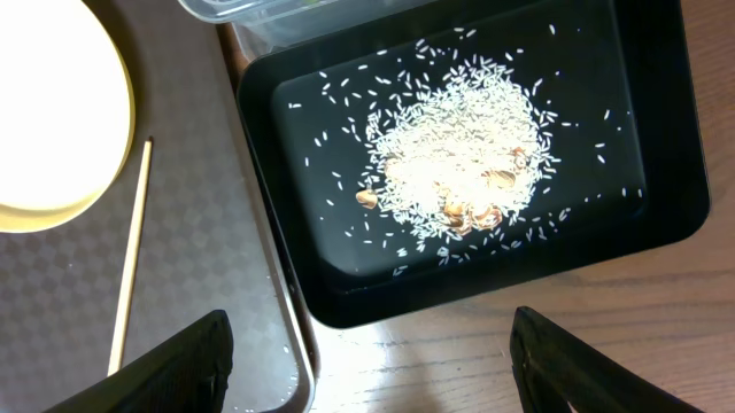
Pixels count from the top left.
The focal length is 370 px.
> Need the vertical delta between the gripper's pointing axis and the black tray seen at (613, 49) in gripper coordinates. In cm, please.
6.3 centimetres up
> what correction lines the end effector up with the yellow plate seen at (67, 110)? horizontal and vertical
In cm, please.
22.0 centimetres to the left, 2.1 centimetres up
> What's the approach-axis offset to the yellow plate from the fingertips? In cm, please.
~20.3 centimetres
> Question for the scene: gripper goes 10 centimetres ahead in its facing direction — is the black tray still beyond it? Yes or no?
yes
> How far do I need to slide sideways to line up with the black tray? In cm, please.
17.4 centimetres to the right
